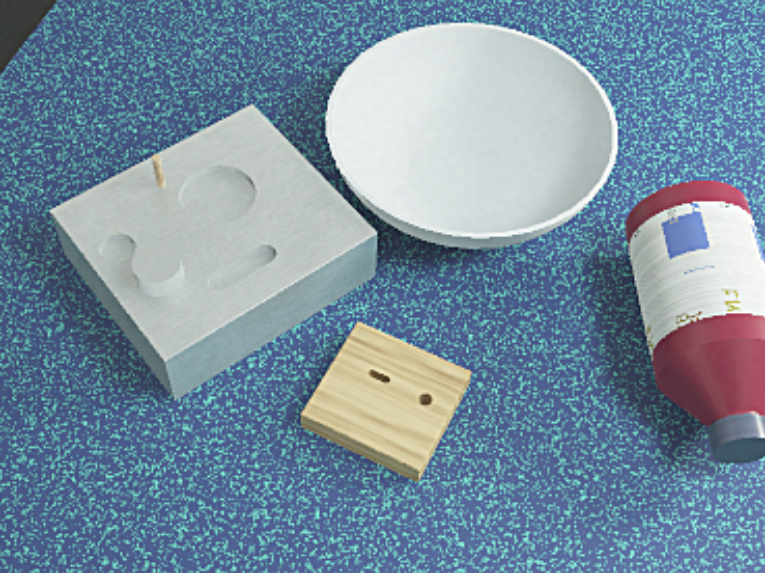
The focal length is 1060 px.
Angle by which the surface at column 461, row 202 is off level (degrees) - 0°
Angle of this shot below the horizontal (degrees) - 55°
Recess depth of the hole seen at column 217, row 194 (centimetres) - 0.5 centimetres
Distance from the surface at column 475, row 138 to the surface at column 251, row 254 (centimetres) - 18.6 centimetres
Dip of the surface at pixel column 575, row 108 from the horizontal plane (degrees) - 59°
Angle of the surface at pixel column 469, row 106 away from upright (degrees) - 58°
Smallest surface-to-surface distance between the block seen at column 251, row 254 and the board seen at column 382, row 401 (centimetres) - 2.6 centimetres
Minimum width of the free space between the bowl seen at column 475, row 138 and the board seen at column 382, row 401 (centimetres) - 5.8 centimetres
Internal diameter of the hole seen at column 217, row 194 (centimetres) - 4.4 centimetres
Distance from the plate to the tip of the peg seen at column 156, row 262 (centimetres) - 1.3 centimetres
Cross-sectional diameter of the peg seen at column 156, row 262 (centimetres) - 2.7 centimetres
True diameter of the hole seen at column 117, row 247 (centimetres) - 2.0 centimetres
